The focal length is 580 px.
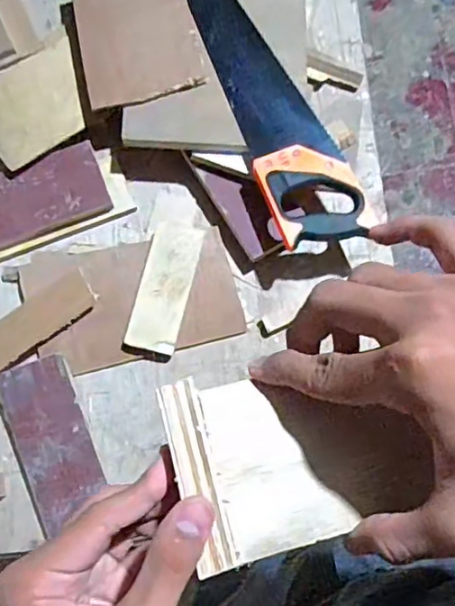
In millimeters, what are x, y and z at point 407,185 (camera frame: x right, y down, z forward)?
(448, -292, 1439)

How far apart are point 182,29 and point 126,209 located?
0.807 ft

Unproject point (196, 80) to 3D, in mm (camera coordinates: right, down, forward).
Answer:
(-39, -281, 746)

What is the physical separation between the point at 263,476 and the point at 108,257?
540 mm

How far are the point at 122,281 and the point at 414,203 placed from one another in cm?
92.3

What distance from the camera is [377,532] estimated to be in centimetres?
23.9

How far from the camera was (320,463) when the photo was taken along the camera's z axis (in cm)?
26.6

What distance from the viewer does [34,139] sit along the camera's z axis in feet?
2.532

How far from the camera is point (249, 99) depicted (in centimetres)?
76.1

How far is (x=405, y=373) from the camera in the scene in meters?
0.208

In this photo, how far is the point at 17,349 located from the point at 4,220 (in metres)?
0.172

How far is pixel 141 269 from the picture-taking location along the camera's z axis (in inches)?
29.69

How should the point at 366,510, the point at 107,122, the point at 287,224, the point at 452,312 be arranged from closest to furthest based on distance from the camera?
1. the point at 452,312
2. the point at 366,510
3. the point at 287,224
4. the point at 107,122

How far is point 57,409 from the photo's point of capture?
2.363 ft

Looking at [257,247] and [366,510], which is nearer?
[366,510]

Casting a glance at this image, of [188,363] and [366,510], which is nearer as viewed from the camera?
[366,510]

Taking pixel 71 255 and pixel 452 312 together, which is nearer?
pixel 452 312

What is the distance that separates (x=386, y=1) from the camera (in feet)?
5.088

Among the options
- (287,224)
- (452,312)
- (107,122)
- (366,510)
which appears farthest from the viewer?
(107,122)

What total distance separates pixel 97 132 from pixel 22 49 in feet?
0.573

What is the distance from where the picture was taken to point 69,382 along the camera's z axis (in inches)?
28.66

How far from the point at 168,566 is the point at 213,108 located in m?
0.626

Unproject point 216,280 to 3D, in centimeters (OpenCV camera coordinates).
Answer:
(-1.4, -2.9, 76.4)
